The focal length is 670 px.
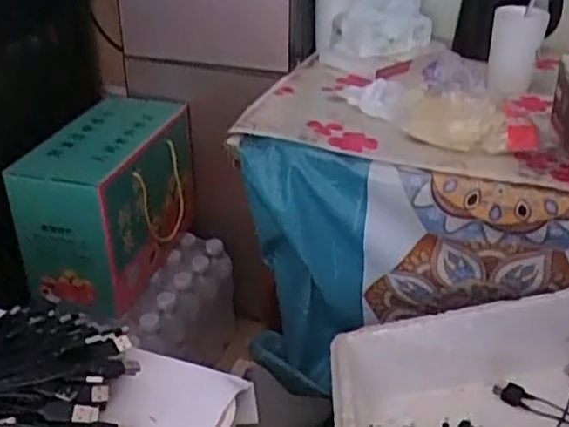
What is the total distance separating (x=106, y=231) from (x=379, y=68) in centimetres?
51.2

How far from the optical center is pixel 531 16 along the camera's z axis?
3.441 feet

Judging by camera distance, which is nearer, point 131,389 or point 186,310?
point 131,389

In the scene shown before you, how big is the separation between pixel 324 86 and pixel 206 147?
0.259 m

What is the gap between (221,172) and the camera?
1.210m

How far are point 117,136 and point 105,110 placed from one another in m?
0.101

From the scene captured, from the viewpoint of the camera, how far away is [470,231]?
2.714 feet

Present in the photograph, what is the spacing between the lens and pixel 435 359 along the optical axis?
0.827m

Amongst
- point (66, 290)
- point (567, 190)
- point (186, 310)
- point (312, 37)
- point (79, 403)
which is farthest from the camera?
point (312, 37)

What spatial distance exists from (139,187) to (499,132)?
1.756 feet

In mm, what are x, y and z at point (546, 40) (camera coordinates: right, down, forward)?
(444, -293, 1156)

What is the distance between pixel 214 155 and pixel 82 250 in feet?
1.032

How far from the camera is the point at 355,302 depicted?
93.8 centimetres

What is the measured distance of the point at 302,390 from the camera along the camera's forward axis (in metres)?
0.961

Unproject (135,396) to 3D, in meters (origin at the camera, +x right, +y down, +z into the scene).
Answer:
(-0.117, 0.143, 0.526)

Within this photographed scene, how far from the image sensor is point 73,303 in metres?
1.036

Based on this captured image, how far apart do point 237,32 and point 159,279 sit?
427mm

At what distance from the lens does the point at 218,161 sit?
1211 mm

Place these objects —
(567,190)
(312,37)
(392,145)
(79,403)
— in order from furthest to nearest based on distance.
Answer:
1. (312,37)
2. (392,145)
3. (567,190)
4. (79,403)

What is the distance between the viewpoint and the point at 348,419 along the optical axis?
28.13 inches

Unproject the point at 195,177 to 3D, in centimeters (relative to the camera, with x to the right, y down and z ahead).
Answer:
(-16.5, -6.7, 124.7)

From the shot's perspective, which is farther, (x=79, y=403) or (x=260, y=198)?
(x=260, y=198)

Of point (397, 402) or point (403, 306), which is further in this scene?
point (403, 306)
